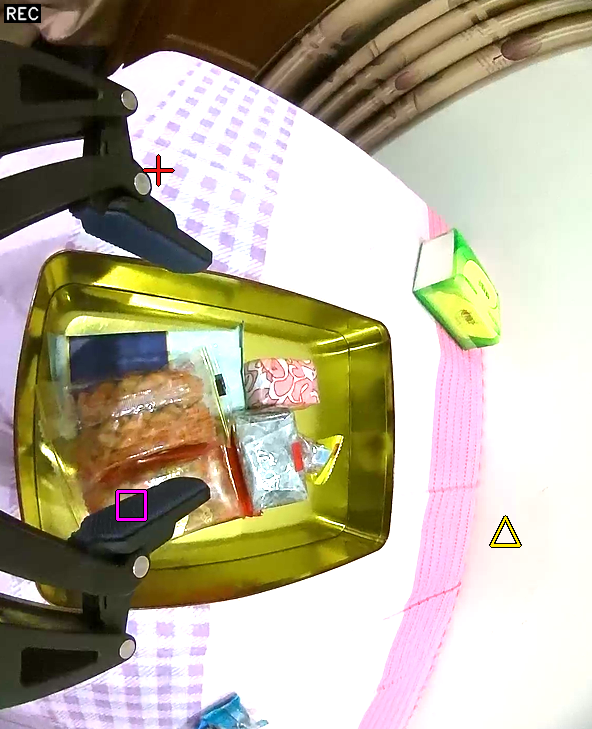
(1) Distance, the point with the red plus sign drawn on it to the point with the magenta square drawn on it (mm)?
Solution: 231
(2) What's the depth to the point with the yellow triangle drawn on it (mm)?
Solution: 336
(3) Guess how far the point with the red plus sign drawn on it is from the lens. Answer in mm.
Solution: 196
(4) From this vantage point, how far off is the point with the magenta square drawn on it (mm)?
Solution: 78
